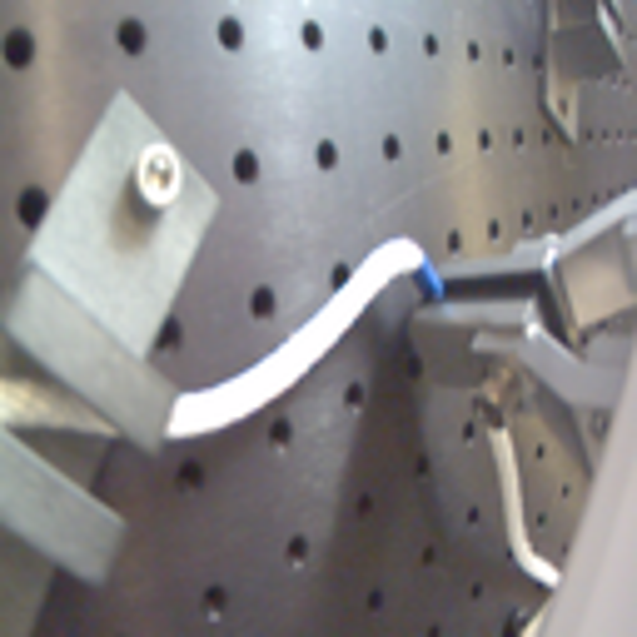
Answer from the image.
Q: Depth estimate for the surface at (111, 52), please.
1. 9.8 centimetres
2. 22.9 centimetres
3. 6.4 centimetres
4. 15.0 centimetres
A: 1.
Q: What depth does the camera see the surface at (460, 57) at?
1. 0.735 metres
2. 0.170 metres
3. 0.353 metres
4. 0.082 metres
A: 2.
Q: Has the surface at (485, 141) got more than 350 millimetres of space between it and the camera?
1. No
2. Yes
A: 1.
